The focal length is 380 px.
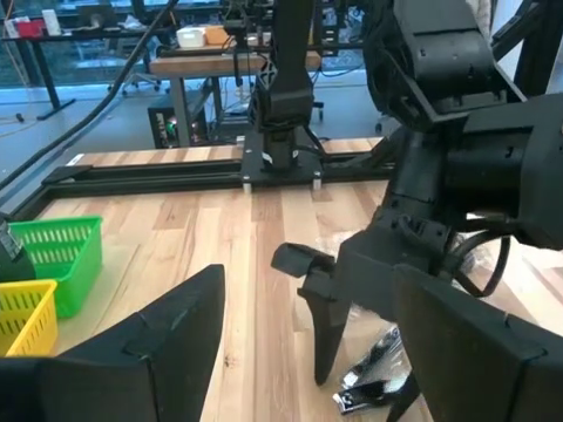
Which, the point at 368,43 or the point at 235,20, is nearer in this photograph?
the point at 368,43

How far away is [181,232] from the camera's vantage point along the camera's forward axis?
0.495 meters

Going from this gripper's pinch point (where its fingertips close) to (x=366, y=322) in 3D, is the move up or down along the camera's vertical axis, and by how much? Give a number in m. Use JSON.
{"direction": "down", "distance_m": 0.083}

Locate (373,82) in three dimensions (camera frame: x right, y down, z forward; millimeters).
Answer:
(62, -87, 257)

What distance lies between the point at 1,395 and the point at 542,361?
0.069 meters

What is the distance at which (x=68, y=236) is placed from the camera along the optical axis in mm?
430

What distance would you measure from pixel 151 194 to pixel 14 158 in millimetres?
3207

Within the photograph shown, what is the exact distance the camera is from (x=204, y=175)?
0.609 m

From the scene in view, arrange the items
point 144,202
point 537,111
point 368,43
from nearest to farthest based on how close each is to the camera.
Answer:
point 537,111, point 368,43, point 144,202

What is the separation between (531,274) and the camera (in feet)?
1.295

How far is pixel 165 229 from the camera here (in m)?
0.505

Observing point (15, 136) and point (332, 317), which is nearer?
point (332, 317)

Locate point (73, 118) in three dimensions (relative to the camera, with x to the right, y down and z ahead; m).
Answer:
(-2.170, -0.959, 3.933)

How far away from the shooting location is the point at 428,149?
9.33 inches

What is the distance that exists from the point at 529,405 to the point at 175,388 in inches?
2.26

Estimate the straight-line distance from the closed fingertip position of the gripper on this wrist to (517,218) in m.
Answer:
0.135

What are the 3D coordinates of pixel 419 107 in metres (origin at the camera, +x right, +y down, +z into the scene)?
(0.081, -0.061, 0.224)

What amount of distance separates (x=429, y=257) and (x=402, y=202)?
42 millimetres

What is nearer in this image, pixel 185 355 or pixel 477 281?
pixel 185 355

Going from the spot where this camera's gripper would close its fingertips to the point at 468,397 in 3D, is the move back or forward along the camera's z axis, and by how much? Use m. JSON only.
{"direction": "back", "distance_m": 0.038}

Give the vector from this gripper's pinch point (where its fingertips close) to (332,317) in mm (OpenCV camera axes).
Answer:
(28, 58, 170)

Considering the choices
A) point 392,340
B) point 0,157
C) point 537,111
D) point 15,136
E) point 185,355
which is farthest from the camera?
point 15,136

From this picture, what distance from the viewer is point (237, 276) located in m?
0.415

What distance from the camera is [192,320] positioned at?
2.92 inches

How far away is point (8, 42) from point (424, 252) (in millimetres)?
5149

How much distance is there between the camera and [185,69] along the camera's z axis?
1754 millimetres

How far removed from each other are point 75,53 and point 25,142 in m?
1.360
